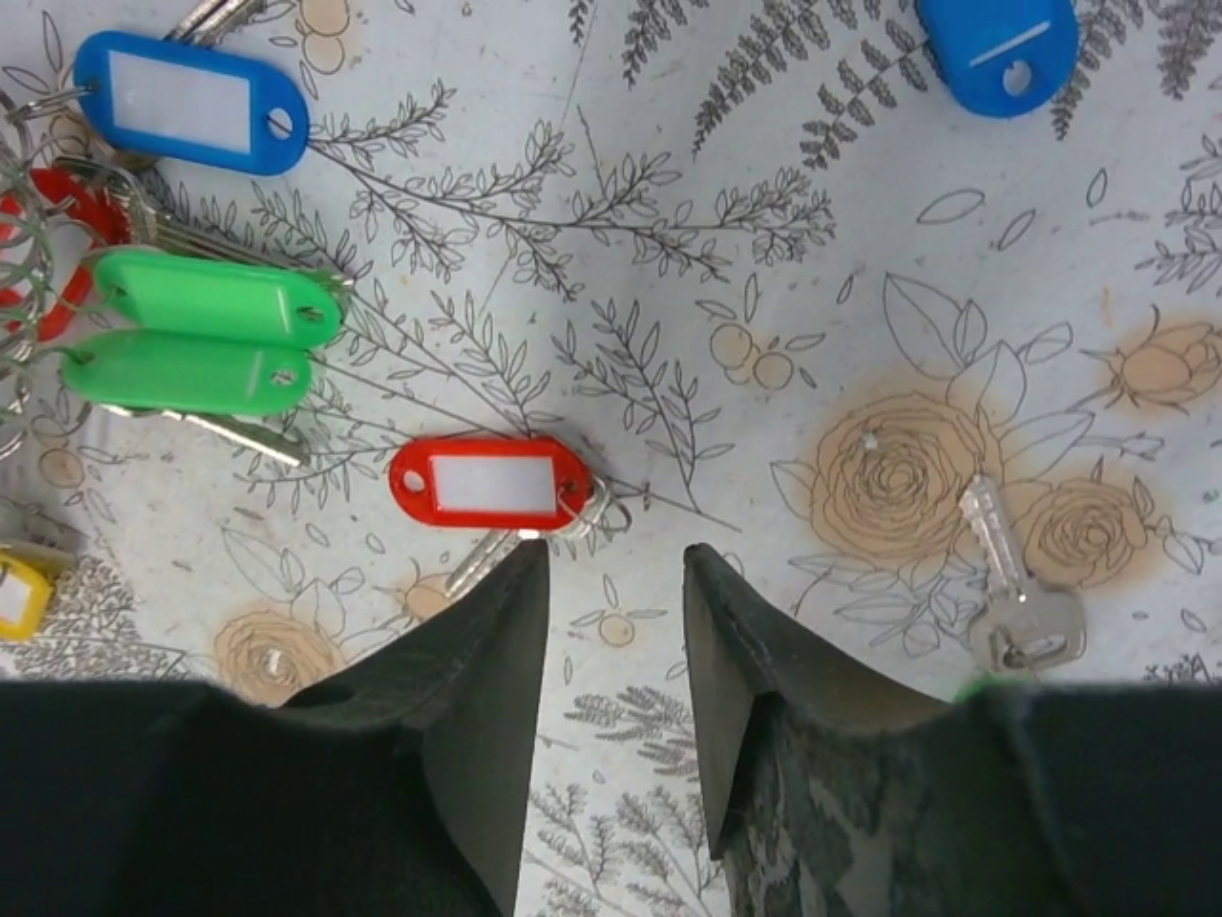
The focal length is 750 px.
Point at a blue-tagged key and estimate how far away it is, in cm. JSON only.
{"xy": [205, 106], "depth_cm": 15.4}
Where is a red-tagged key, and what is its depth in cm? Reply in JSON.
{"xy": [447, 482], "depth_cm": 17.8}
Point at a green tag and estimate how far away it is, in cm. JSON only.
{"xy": [138, 367], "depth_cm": 15.6}
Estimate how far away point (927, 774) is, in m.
0.039
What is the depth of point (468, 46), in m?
0.144
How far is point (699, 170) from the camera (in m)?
0.147
